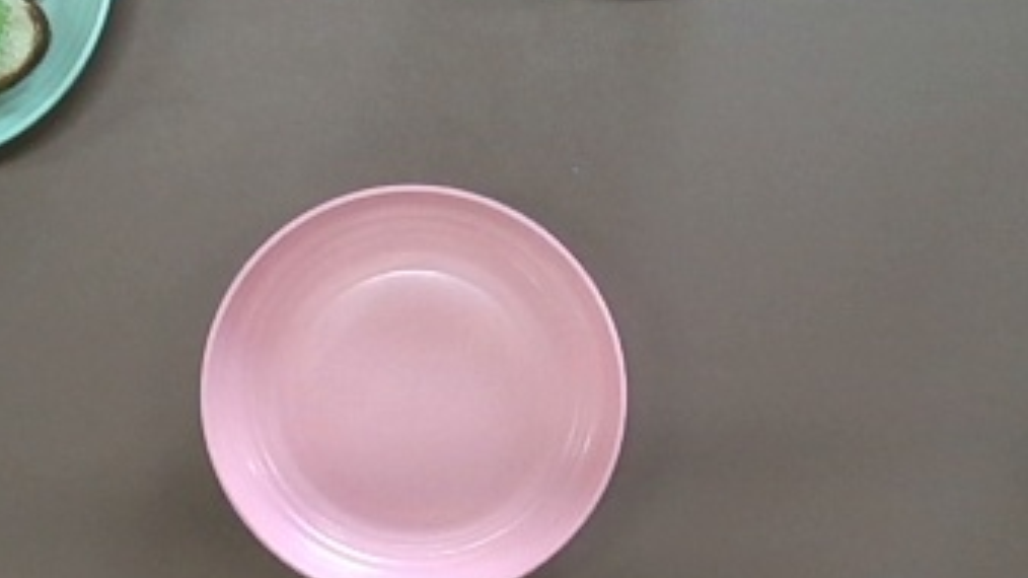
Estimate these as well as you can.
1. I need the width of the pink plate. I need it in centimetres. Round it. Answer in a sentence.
It measures about 20 cm.
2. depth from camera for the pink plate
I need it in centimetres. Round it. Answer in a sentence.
I'd say 57 cm.
